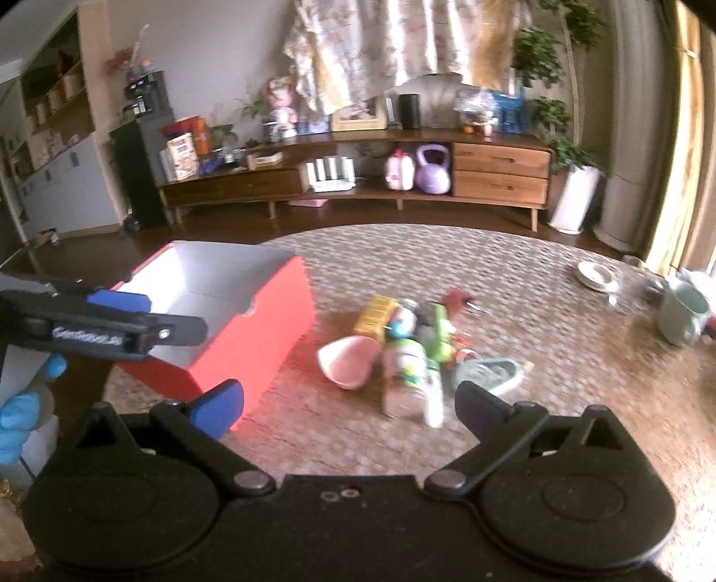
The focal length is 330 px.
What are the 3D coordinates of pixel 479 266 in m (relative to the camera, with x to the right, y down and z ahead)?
(0.216, -0.067, 0.536)

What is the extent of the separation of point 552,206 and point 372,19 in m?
1.415

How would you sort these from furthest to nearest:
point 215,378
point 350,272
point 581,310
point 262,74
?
point 262,74 > point 350,272 > point 581,310 > point 215,378

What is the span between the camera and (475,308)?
1.494 feet

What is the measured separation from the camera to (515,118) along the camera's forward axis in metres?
1.484

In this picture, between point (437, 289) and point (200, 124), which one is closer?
point (437, 289)

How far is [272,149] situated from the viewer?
1791mm

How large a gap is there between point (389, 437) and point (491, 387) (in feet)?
0.398

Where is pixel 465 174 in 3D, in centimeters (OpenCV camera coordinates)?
(56.9, -65.8, 151.2)

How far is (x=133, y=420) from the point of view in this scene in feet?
0.254

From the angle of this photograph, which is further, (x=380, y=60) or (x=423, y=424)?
(x=380, y=60)

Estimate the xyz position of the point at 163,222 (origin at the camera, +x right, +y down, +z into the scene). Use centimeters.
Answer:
(-146.6, -65.2, 224.8)

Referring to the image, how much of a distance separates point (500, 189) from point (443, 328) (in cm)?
142.7

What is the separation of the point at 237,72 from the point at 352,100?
85.3 centimetres

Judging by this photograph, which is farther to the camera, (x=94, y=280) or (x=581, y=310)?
(x=94, y=280)

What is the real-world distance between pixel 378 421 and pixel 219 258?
1.108ft

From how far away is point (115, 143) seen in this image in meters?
1.871

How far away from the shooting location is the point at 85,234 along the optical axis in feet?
8.649

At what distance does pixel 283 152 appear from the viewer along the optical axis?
5.982 feet

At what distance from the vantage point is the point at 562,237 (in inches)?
60.08

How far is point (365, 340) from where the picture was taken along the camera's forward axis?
1.316 feet

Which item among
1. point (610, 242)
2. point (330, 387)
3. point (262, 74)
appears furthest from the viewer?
point (262, 74)

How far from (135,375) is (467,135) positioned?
1.728m
